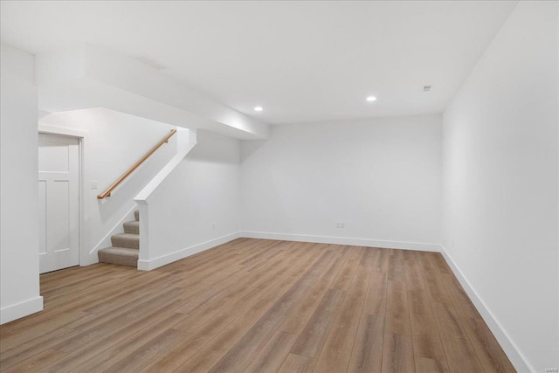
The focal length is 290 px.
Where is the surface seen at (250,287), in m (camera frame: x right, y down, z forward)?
(-0.35, 1.23, 3.57)

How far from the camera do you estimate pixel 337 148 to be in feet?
19.8

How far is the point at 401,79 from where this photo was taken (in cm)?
356

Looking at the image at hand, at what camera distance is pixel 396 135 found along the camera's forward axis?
563cm

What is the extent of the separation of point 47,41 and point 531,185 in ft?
12.8

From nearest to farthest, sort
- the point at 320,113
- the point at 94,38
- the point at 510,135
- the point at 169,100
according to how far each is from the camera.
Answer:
the point at 510,135 < the point at 94,38 < the point at 169,100 < the point at 320,113

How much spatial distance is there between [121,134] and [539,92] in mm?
5538

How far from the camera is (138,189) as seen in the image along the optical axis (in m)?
5.49

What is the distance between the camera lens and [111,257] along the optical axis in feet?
15.1

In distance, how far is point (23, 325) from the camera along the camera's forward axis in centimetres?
261

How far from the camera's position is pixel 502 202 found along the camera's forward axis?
7.34ft

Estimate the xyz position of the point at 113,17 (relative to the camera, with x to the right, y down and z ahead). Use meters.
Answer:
(-1.27, -1.29, 2.25)

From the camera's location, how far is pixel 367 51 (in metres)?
2.83

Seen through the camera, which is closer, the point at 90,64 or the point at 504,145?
the point at 504,145

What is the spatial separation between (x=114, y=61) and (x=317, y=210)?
447cm

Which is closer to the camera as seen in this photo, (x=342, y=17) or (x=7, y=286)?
(x=342, y=17)

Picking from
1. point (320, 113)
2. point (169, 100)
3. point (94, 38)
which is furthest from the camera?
point (320, 113)

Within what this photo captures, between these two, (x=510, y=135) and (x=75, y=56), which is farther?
(x=75, y=56)

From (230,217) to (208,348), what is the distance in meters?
4.23

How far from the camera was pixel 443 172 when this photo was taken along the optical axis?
5.17m

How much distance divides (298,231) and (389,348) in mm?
4192

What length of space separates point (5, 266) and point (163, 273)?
5.66 feet

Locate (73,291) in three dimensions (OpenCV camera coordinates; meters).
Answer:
(-2.40, 1.22, 3.43)
